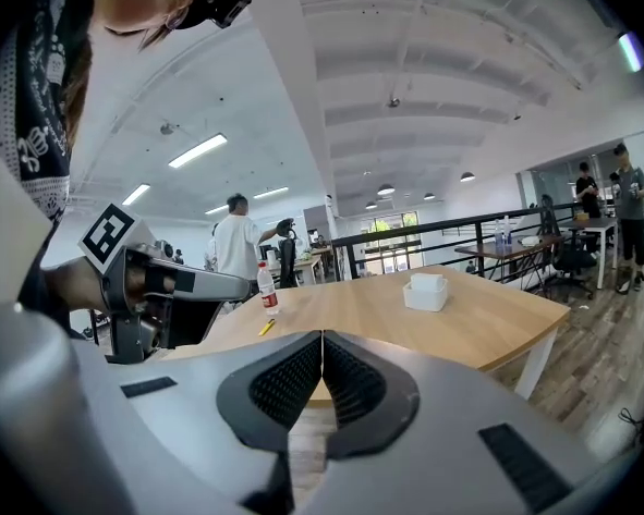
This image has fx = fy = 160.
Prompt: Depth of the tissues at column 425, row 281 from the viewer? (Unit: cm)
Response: Approx. 48.0 cm.

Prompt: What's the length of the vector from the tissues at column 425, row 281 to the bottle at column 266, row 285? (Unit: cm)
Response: Approx. 58.6 cm.

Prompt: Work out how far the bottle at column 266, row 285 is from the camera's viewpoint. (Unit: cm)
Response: Approx. 64.6 cm.

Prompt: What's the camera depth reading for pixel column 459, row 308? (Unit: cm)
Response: Approx. 40.3 cm.

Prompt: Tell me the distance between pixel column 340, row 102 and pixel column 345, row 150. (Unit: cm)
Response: Approx. 165.0 cm.

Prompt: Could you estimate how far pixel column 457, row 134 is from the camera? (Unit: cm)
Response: Approx. 307.8 cm.

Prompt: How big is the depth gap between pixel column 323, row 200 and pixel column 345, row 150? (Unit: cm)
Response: Approx. 154.1 cm.

